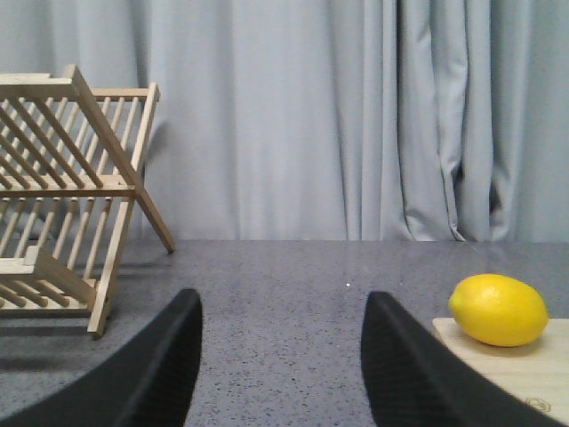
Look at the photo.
Moving straight along its axis, the tool tip reaches the level of the lemon after 22.6cm.
The side offset from the fingertips to the lemon works out to 18.5cm to the right.
